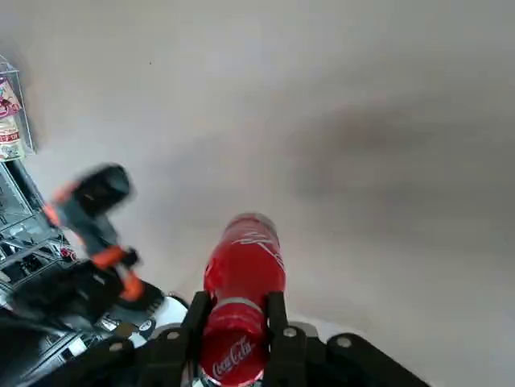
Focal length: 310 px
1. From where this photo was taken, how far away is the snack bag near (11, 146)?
Approx. 33.2 inches.
